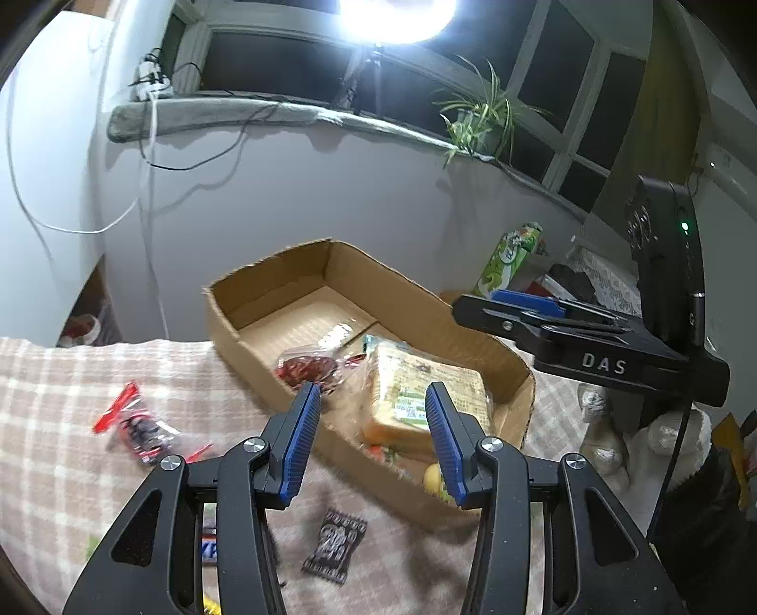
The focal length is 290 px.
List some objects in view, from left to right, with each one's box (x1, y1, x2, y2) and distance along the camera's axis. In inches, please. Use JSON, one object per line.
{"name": "red clear snack packet", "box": [93, 382, 212, 466], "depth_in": 5.3}
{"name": "cardboard box", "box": [204, 239, 535, 530], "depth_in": 13.3}
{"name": "red clear snack packet", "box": [274, 347, 365, 394], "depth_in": 7.7}
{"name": "small black candy packet", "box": [302, 509, 367, 585], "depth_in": 5.8}
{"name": "packaged bread", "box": [362, 335, 490, 461], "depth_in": 8.7}
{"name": "green potted plant", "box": [434, 56, 541, 167], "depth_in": 20.7}

